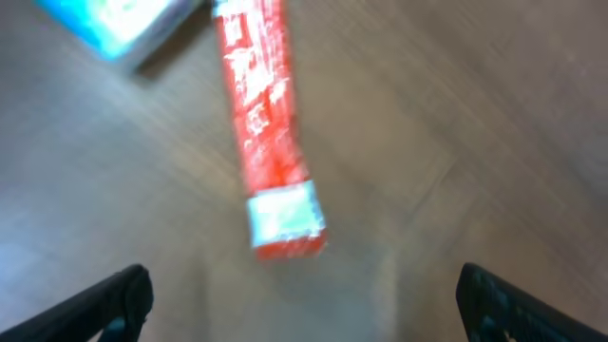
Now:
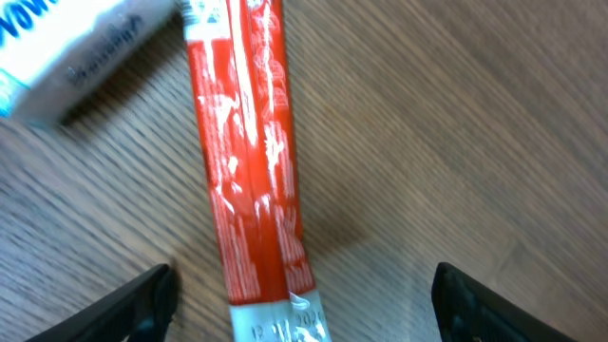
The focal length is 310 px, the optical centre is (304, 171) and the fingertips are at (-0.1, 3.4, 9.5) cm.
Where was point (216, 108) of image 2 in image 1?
[236, 64]
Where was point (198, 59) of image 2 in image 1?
[223, 29]
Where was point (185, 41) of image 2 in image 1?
[214, 17]
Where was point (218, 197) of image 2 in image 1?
[239, 123]
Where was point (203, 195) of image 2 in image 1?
[226, 125]
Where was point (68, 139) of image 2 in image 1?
[135, 84]
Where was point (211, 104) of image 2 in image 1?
[233, 60]
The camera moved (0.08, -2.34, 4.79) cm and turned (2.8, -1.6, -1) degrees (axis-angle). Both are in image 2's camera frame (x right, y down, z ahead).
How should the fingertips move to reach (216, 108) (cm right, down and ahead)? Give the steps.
In image 1: (236, 64)
Lens distortion: small
Without the rotation = (236, 64) rotated by (-2.8, 1.6, 1) degrees = (248, 80)
Parallax in x = 248 - 216 = 32 px
Pixels from centre = 248 - 304 = -56 px
Depth = (focal length * move right - pixels from centre * move ahead) / parallax = (310 * 0.08 - (-56) * 4.79) / 32 = (24.8 - (-268.24)) / 32 = 293.04 / 32 = 9.2 cm
Right of the camera = (x - centre x) * depth / focal length = (216 - 304) * 9.2 / 310 = -2.6 cm
Down from the camera = (y - centre y) * depth / focal length = (108 - 171) * 9.2 / 310 = -1.9 cm
From the fingertips = (right, down, depth) - fingertips = (-2.6, -1.9, 9.2) - (-0.1, 3.4, 9.5) = (-2.5, -5.3, -0.3) cm
Is that point where the fingertips would close? no
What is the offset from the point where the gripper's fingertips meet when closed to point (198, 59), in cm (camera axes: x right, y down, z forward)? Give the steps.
In image 1: (223, 29)
Lens distortion: small
Without the rotation = (223, 29) rotated by (-2.8, 1.6, 1) degrees = (236, 47)
Parallax in x = 236 - 198 = 38 px
Pixels from centre = 236 - 304 = -68 px
Depth = (focal length * move right - pixels from centre * move ahead) / parallax = (310 * 0.08 - (-68) * 4.79) / 38 = (24.8 - (-325.72)) / 38 = 350.52 / 38 = 9.2 cm
Right of the camera = (x - centre x) * depth / focal length = (198 - 304) * 9.2 / 310 = -3.1 cm
Down from the camera = (y - centre y) * depth / focal length = (59 - 171) * 9.2 / 310 = -3.3 cm
From the fingertips = (right, down, depth) - fingertips = (-3.1, -3.3, 9.2) - (-0.1, 3.4, 9.5) = (-3.0, -6.7, -0.3) cm
Is that point where the fingertips would close? no
